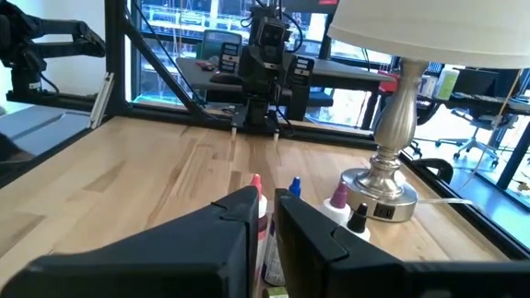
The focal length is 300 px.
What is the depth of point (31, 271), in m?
0.035
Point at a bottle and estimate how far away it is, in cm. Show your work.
Location: (336, 210)
Edge pixels: (332, 197), (350, 212)
Size in the image = sqrt((350 - 332)^2 + (212 - 197)^2) = 23 px
Physical size: about 2.3 cm
Distance from the camera = focal length * physical size / size in the image = 300 * 2.3 / 23 = 30.0 cm
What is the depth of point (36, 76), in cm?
74.9
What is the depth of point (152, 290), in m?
0.036
